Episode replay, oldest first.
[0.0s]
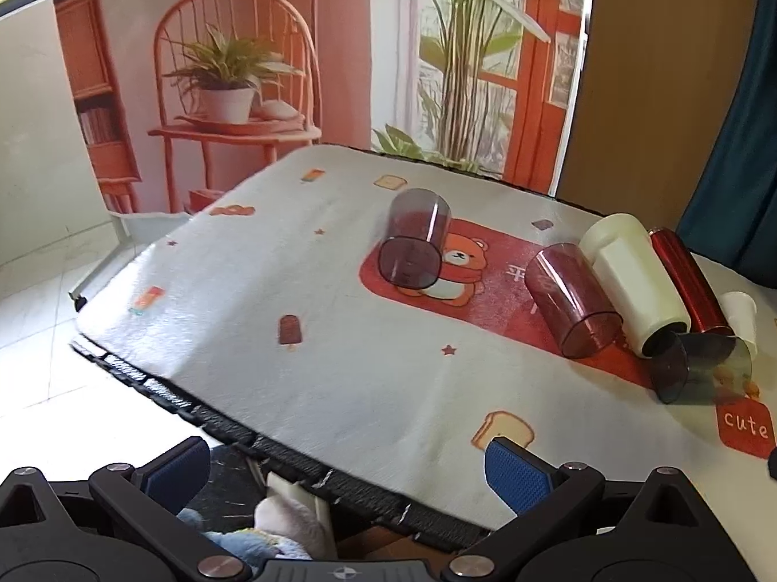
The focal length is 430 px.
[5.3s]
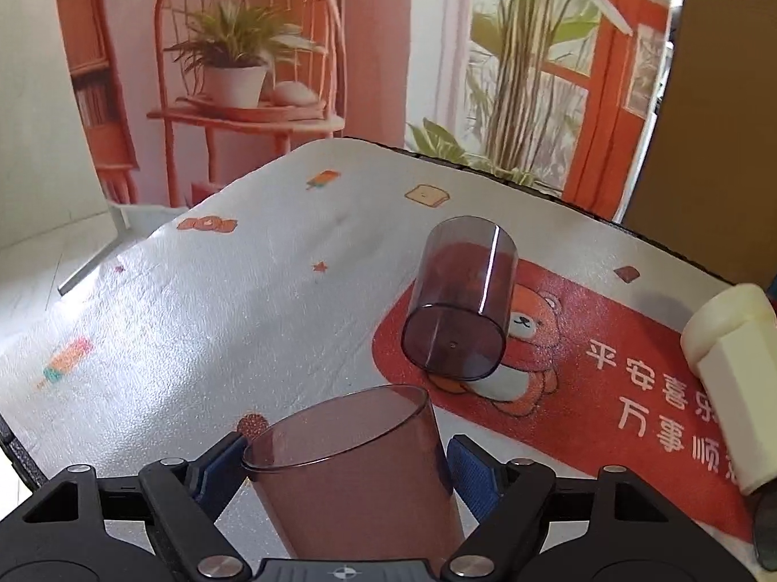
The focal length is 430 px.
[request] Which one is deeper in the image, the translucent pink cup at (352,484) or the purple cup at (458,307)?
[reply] The purple cup
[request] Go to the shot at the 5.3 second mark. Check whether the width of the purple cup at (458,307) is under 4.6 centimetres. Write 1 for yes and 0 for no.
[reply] 0
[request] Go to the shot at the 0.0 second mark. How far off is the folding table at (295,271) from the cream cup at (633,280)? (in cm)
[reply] 34.1 centimetres
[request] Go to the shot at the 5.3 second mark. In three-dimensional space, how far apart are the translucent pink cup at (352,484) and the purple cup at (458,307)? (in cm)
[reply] 14.1 centimetres
